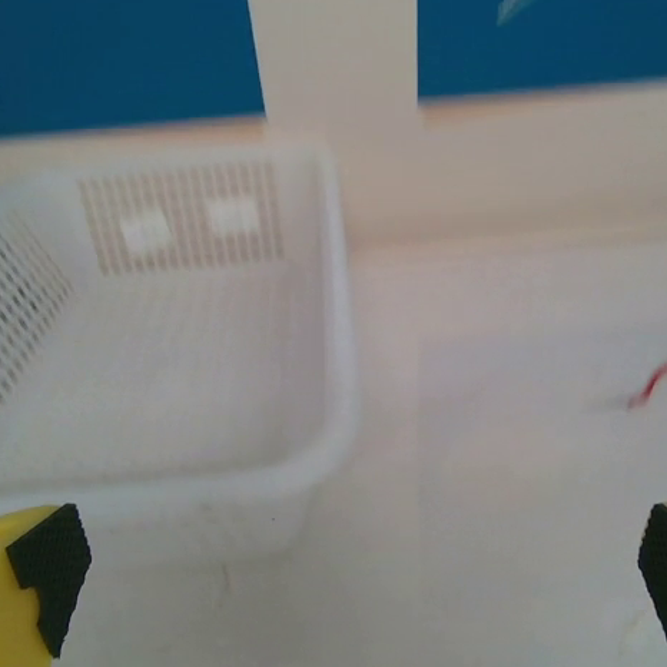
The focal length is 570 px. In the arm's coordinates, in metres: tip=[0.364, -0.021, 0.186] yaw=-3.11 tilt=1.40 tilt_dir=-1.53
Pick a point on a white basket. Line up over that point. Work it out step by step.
White basket: pixel (122, 344)
Going straight down, the gripper lands: below the picture
Error right in the picture: about -0.184 m
Error up in the picture: about 0.276 m
Picture right, in the arm's axes = (cos(yaw), sin(yaw)) = (cos(-3.11), sin(-3.11)) = (-1.000, -0.032)
Picture up, in the arm's axes = (-sin(yaw), cos(yaw)) = (0.032, -1.000)
Move = error right * picture right + error up * picture up = -0.184 * (-1.000, -0.032) + 0.276 * (0.032, -1.000) = (0.193, -0.270) m
Target = tip + move = (0.364, -0.021) + (0.193, -0.270) = (0.557, -0.291) m
Distance to move = sqrt(0.193^2 + (-0.270)^2) = 0.332 m
Lined up to begin with (within 0.02 m)? 0.332 >= 0.02, so no
